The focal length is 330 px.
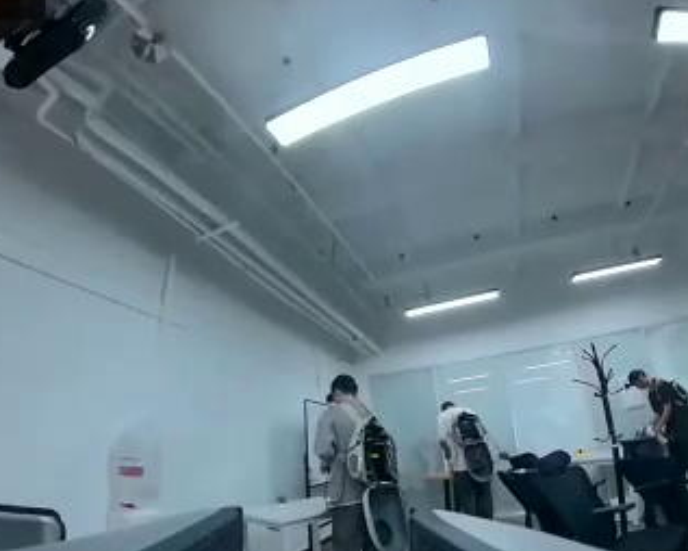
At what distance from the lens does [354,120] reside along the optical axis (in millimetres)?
2813

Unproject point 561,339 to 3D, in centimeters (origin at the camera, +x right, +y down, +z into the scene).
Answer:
(322.3, 81.6, 431.9)

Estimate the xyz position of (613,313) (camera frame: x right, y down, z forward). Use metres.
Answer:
(4.034, 0.375, 4.165)

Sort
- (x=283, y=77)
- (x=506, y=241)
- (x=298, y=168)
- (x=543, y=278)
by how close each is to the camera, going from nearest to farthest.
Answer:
1. (x=283, y=77)
2. (x=298, y=168)
3. (x=506, y=241)
4. (x=543, y=278)

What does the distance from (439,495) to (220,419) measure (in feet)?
11.368

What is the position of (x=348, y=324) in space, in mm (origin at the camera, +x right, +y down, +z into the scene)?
(54, 589, 3974)

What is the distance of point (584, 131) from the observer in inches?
112.91

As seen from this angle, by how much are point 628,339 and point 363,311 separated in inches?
161.90

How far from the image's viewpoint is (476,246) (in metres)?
4.349

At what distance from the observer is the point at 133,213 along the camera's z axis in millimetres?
2258

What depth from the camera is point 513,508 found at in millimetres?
3456

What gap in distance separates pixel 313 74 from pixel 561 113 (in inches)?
87.95

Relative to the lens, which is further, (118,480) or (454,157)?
(454,157)

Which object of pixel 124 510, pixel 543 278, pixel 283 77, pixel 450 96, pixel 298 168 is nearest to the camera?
pixel 124 510

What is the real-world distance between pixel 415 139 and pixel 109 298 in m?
2.812

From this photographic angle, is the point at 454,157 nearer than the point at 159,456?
No

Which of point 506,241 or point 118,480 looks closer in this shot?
point 118,480

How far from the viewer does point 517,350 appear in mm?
4504

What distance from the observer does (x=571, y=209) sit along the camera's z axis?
3870 millimetres

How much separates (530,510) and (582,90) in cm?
352.3

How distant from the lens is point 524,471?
186.5 cm

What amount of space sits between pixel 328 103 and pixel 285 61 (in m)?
0.932

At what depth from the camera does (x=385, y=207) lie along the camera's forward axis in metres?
3.787
